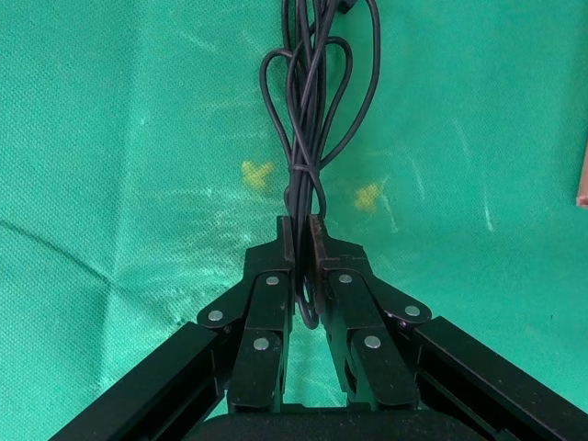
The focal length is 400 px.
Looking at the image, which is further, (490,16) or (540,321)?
(540,321)

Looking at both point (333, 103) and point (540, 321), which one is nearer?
point (333, 103)

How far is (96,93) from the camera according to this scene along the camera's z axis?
0.157 metres

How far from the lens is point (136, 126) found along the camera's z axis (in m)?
0.162

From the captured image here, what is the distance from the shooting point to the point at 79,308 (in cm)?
16.4

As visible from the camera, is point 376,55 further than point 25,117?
Yes

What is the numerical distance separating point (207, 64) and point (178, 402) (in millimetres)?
134

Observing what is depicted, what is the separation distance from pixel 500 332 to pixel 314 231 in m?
0.146

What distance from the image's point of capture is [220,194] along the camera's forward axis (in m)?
0.175

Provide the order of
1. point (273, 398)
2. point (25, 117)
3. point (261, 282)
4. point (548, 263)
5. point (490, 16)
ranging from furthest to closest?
point (548, 263) → point (490, 16) → point (25, 117) → point (261, 282) → point (273, 398)

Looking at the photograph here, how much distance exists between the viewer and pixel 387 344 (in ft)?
0.289

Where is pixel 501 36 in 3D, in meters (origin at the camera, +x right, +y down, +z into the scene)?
(0.103, -0.092, 0.204)

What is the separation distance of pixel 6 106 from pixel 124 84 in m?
0.045

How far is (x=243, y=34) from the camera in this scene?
0.170 metres

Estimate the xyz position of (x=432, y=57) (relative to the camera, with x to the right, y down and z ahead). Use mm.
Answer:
(66, -78, 195)

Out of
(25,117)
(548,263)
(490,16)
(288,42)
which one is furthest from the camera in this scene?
(548,263)

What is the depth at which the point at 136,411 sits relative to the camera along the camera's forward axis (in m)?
0.071

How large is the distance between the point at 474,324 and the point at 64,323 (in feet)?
0.666

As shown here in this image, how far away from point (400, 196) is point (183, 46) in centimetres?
12.0

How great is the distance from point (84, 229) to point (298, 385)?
4.82 inches

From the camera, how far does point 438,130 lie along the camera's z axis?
20.0 centimetres

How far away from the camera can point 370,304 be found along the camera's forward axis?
4.05 inches

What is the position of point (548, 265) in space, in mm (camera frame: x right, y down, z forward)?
(142, 26, 229)
